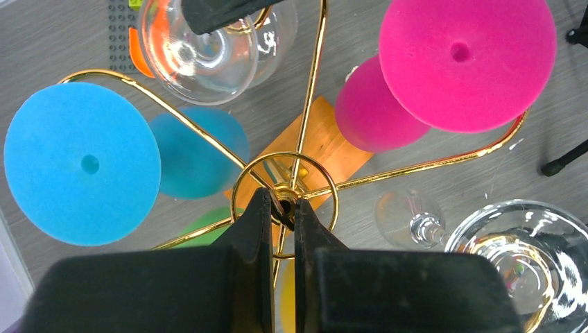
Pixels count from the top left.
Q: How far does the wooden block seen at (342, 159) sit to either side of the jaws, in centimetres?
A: right: 7.7 centimeters
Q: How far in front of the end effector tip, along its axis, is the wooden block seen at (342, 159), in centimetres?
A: about 22.0 centimeters
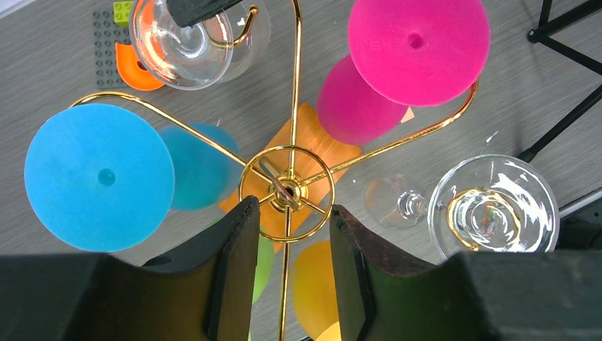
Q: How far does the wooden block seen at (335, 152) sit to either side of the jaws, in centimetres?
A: right: 5.8 centimeters
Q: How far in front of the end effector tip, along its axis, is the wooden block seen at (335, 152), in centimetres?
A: about 25.0 centimeters
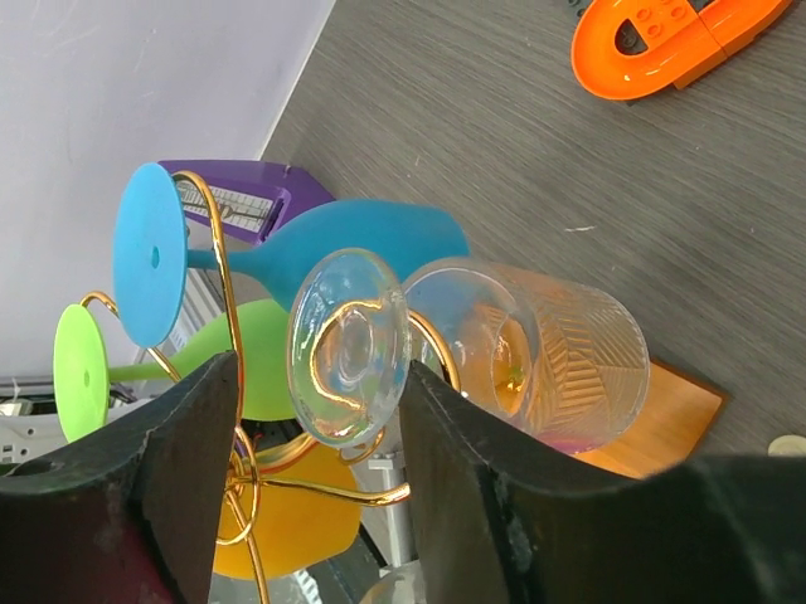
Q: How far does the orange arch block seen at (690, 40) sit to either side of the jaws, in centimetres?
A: right: 25.1 centimeters
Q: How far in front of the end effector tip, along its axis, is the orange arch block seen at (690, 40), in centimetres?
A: about 29.1 centimeters
